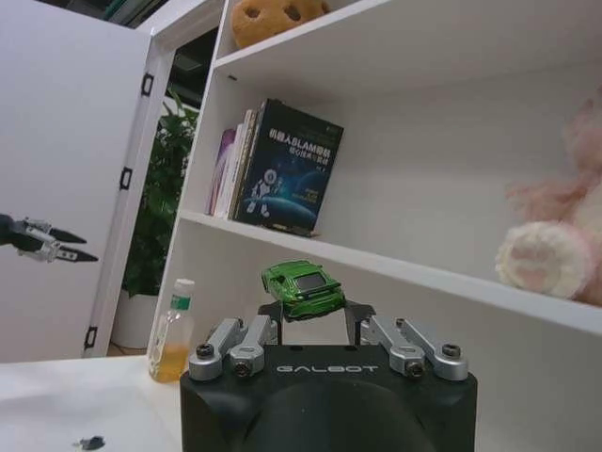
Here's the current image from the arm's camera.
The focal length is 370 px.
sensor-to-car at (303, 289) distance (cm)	21
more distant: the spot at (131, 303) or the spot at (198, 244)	spot at (131, 303)
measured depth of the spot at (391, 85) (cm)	70
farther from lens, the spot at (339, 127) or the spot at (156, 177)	spot at (156, 177)
